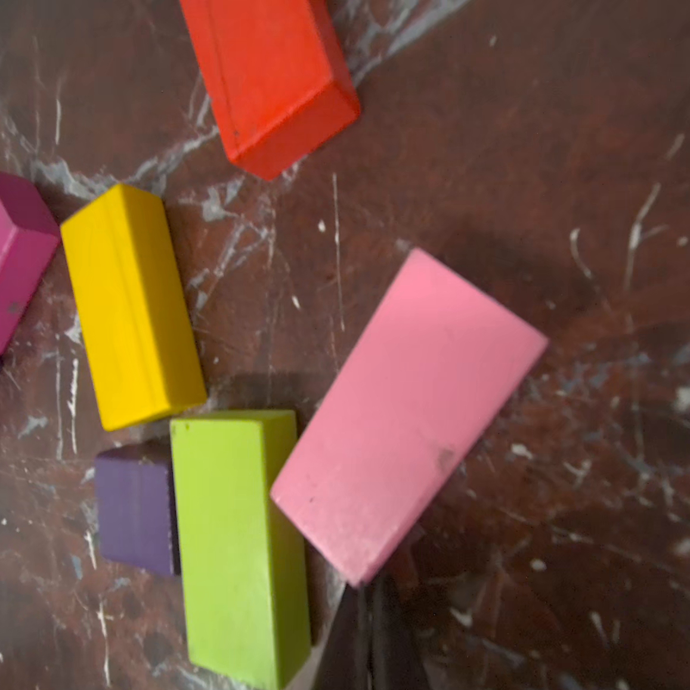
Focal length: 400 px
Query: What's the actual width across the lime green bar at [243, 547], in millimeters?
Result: 32 millimeters
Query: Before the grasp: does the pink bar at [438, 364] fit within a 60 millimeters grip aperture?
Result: yep
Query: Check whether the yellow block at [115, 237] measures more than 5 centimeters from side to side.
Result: nope
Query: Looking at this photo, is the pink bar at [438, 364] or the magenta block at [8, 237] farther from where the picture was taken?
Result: Looks like the magenta block.
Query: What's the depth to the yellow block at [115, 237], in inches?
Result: 4.3 inches from the camera.
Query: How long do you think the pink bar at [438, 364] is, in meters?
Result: 0.059 meters or so.
